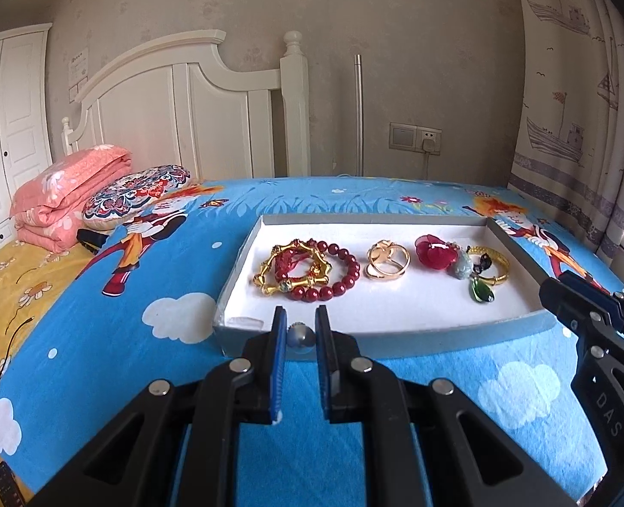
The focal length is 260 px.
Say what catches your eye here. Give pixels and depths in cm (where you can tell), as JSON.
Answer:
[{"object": "red bead bracelet", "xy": [336, 272]}, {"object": "grey bead", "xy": [300, 335], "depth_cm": 11.3}, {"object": "grey tray", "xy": [431, 340], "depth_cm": 15.3}, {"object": "gold ring", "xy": [387, 260]}]

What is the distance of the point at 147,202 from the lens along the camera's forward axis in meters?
0.566

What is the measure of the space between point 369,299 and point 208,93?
907mm

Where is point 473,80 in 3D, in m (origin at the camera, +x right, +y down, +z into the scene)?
(0.525, -0.549, 0.593)

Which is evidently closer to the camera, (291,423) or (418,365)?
(291,423)

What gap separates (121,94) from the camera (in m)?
0.794

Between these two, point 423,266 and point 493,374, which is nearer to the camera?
point 493,374

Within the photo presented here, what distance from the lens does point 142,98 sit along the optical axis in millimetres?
795

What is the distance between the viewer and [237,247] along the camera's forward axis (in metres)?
0.294

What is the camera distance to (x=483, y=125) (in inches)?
26.08

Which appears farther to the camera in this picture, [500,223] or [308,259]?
[500,223]

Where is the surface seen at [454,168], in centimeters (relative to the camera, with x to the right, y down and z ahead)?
(48.1, -28.0, 76.5)

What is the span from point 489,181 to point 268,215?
836 millimetres

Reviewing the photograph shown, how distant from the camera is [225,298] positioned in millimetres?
178

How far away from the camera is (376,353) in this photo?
0.161 m

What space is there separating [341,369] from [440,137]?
34.22 inches

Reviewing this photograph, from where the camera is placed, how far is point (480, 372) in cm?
14.5

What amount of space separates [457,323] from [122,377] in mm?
261
